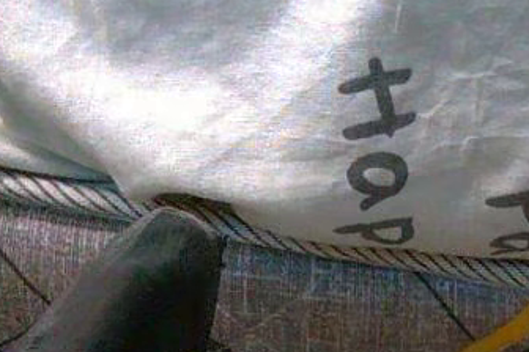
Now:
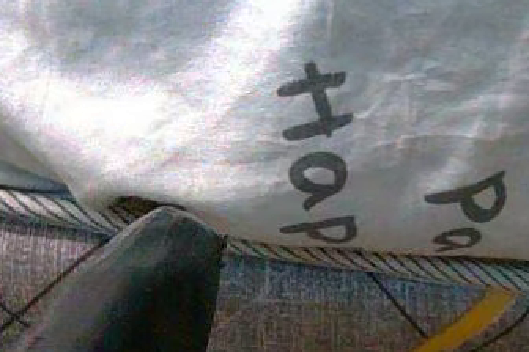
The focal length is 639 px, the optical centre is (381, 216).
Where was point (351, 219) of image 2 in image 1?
[409, 220]
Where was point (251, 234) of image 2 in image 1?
[300, 234]
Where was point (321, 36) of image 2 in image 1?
[388, 30]
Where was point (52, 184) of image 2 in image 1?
[97, 175]
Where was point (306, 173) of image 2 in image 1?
[365, 174]
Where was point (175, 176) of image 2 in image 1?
[228, 173]
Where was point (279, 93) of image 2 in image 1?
[340, 89]
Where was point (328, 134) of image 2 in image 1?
[390, 133]
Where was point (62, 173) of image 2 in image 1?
[109, 166]
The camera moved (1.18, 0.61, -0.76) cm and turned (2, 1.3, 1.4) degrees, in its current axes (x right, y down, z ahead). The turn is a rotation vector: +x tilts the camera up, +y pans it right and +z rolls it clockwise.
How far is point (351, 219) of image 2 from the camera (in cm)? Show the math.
Same point in image 1: (409, 220)
Lens distortion: small
Corrected for the turn = (409, 220) rotated by (-2, -1.3, -1.4) degrees = (395, 242)
Disparity in x = 395 − 351 = 44 px
Pixels from centre = 395 − 381 = 14 px
Depth = (focal length × move right − pixels from centre × move ahead) ÷ disparity = (639 × 1.18 − 14 × (-0.76)) ÷ 44 = (754.02 − (-10.64)) ÷ 44 = 764.66 ÷ 44 = 17.4 cm
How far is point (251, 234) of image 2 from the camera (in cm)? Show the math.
Same point in image 1: (300, 234)
Lens distortion: small
Corrected for the turn = (300, 234) rotated by (-2, -1.3, -1.4) degrees = (286, 259)
Disparity in x = 286 − 251 = 35 px
Pixels from centre = 286 − 381 = -95 px
Depth = (focal length × move right − pixels from centre × move ahead) ÷ disparity = (639 × 1.18 − (-95) × (-0.76)) ÷ 35 = (754.02 − 72.2) ÷ 35 = 681.82 ÷ 35 = 19.5 cm
